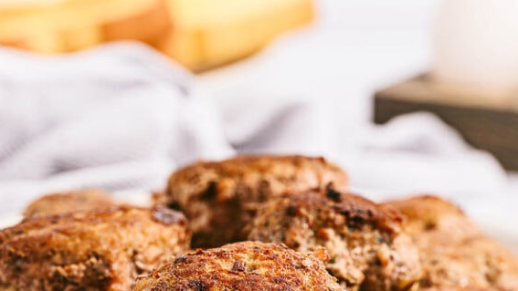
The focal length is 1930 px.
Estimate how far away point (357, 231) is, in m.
0.560
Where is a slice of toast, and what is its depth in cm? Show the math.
Position in the image: (229, 21)
Edge pixels: (160, 39), (313, 5)
Apparent size = √((313 - 160)² + (39 - 5)²) = 157 px
True size ≈ 7.4 cm
Distance = focal length × true size / apparent size = 1930 × 7.4 / 157 = 91.0 cm
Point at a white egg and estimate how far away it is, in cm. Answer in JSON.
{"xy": [492, 26], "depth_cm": 82.5}
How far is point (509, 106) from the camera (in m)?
0.812
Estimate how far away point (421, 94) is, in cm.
83.6
